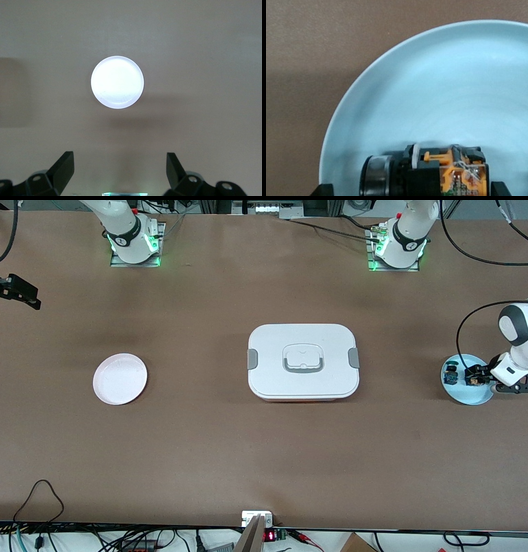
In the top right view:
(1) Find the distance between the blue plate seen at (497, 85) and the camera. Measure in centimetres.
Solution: 14.8 centimetres.
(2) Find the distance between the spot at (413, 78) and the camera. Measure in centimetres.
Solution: 15.5 centimetres.
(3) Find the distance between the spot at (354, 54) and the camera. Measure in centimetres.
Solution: 16.4 centimetres.
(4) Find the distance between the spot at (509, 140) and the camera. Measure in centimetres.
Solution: 15.2 centimetres.
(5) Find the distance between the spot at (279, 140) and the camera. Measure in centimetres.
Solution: 18.2 centimetres.
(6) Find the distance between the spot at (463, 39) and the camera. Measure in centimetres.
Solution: 14.2 centimetres.
